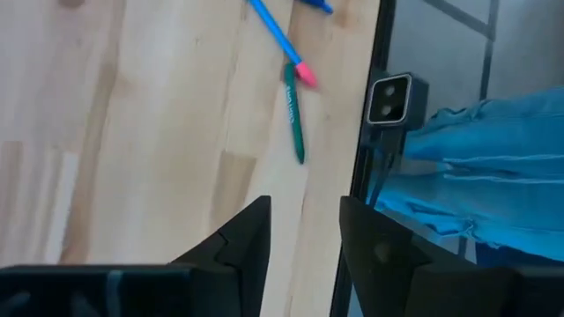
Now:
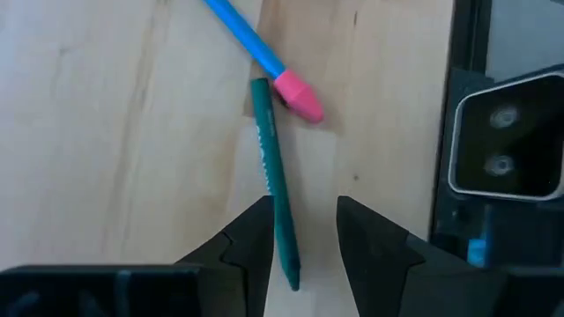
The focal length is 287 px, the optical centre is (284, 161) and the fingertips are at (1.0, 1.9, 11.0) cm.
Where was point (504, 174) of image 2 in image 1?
[387, 114]
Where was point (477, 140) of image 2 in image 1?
[379, 100]
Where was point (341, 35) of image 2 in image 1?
[324, 45]
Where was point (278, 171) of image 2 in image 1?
[296, 110]
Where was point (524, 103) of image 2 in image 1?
[396, 86]
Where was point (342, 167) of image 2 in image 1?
[322, 110]
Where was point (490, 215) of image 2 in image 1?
[382, 136]
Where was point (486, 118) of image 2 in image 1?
[383, 91]
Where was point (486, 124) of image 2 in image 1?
[383, 93]
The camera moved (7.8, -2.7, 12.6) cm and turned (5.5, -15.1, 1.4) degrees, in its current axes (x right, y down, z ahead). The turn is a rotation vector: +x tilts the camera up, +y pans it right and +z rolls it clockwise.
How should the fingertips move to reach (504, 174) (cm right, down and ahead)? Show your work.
In image 1: (387, 114)
Lens distortion: small
With the camera's turn undone = (387, 114) rotated by (-5.5, 15.1, -1.4) degrees = (481, 134)
Parallax in y = 134 - 174 = -40 px
Pixels from centre = 134 - 161 = -27 px
Depth = (focal length · move down - pixels from centre · move ahead) / parallax = (287 · (-2.7) - (-27) · 12.6) / (-40) = (-774.9 - (-340.2)) / (-40) = -434.7 / (-40) = 10.9 cm
Right of the camera = (x - centre x) · depth / focal length = (504 - 284) · 10.9 / 287 = 8.4 cm
Down from the camera = (y - centre y) · depth / focal length = (174 - 161) · 10.9 / 287 = 0.5 cm
From the fingertips = (right, down, depth) - fingertips = (8.4, 0.5, 10.9) - (1.0, 1.9, 11.0) = (7.4, -1.4, -0.1) cm
Between the fingers? no
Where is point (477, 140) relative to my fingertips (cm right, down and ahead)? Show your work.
In image 1: (379, 100)
Lens distortion: small
With the camera's turn undone = (379, 100) rotated by (-5.5, 15.1, -1.4) degrees = (469, 119)
Parallax in y = 119 - 140 = -21 px
Pixels from centre = 119 - 161 = -42 px
Depth = (focal length · move down - pixels from centre · move ahead) / parallax = (287 · (-2.7) - (-42) · 12.6) / (-21) = (-774.9 - (-529.2)) / (-21) = -245.7 / (-21) = 11.7 cm
Right of the camera = (x - centre x) · depth / focal length = (477 - 284) · 11.7 / 287 = 7.9 cm
Down from the camera = (y - centre y) · depth / focal length = (140 - 161) · 11.7 / 287 = -0.9 cm
From the fingertips = (right, down, depth) - fingertips = (7.9, -0.9, 11.7) - (1.0, 1.9, 11.0) = (6.9, -2.8, 0.7) cm
Between the fingers? no
